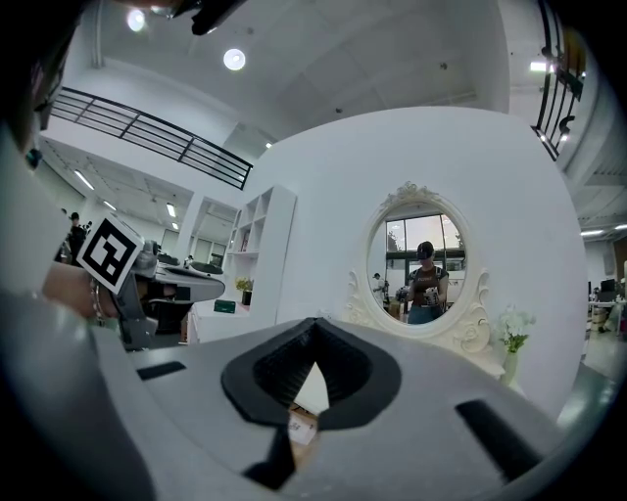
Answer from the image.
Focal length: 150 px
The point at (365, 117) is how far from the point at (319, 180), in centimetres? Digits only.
74

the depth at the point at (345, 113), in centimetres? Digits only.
339

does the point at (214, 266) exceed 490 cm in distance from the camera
no

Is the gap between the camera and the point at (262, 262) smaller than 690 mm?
no

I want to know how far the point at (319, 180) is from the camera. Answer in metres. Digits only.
1.23

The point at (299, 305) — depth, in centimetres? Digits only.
101

